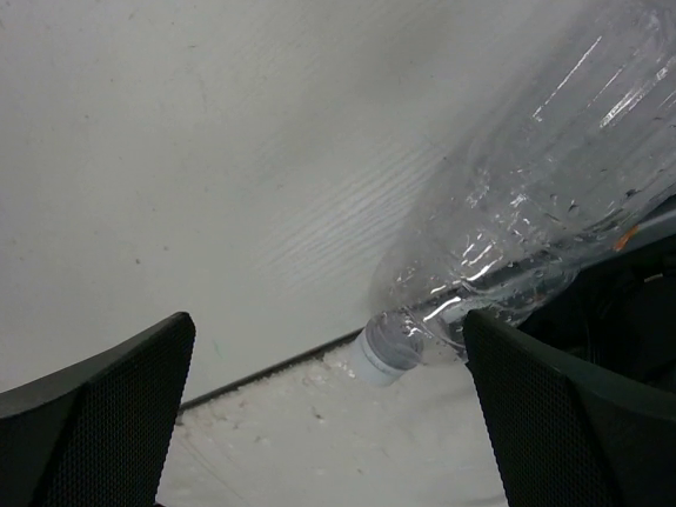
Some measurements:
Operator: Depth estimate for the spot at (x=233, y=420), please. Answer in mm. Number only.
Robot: 366
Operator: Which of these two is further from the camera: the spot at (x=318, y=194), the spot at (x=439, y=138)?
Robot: spot at (x=318, y=194)
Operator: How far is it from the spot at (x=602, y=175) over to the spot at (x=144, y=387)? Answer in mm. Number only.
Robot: 189
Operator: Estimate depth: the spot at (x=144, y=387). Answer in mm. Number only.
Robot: 107
